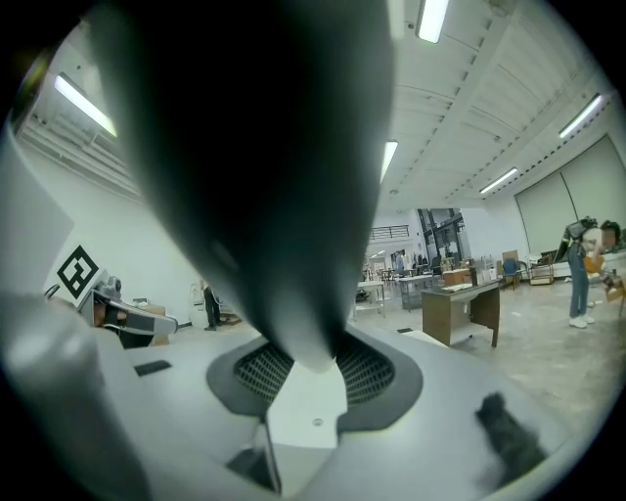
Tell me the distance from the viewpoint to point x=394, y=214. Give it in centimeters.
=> 563.2 centimeters
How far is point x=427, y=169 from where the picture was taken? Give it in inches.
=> 95.7 inches
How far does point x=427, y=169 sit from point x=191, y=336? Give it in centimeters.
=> 593.7 centimeters
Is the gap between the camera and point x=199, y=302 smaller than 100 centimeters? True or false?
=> false
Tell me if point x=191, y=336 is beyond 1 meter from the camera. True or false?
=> true
